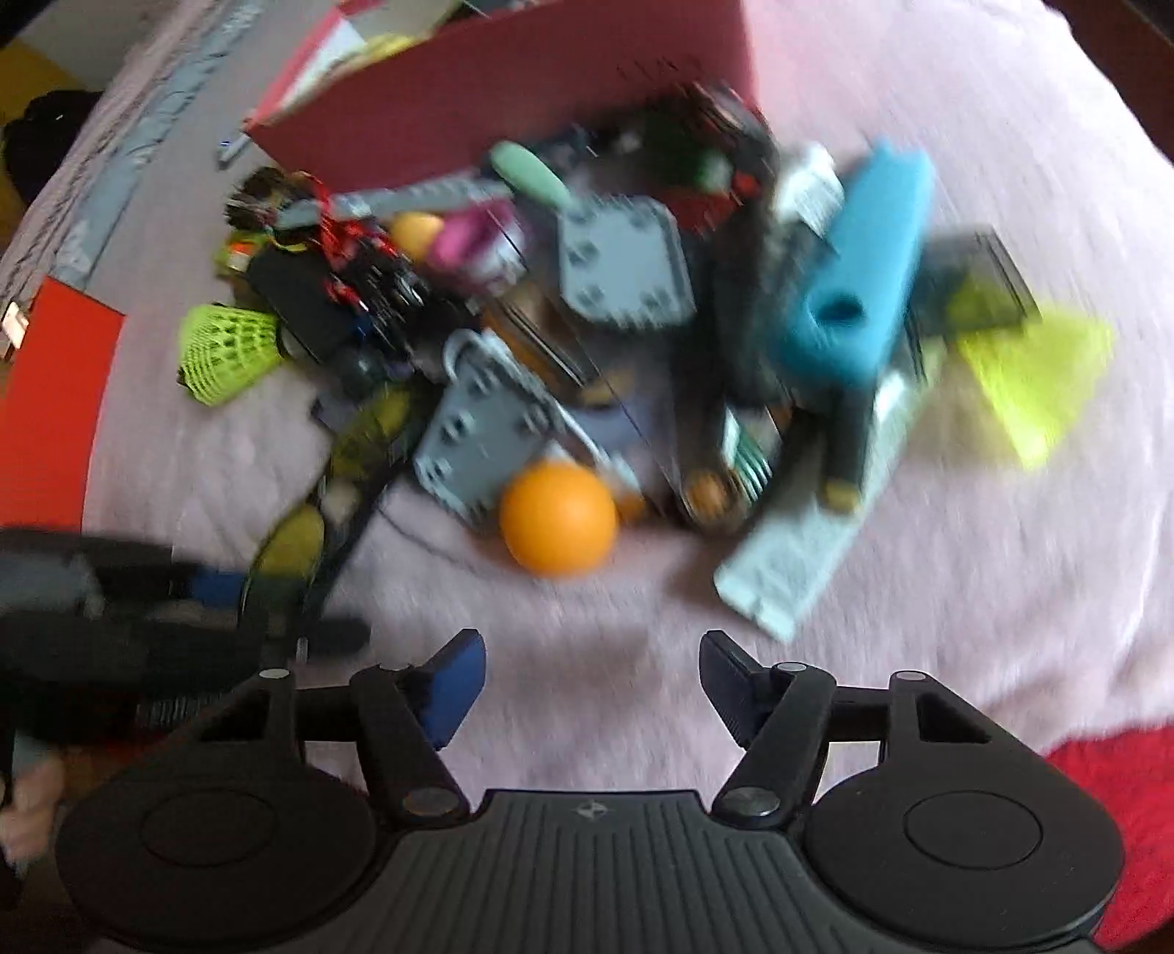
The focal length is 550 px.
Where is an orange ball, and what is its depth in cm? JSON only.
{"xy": [560, 525], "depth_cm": 17.5}
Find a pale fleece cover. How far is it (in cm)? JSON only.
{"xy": [1021, 588], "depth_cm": 15.1}
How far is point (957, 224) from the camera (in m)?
0.18
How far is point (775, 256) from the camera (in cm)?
16.3
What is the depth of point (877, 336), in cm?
14.4
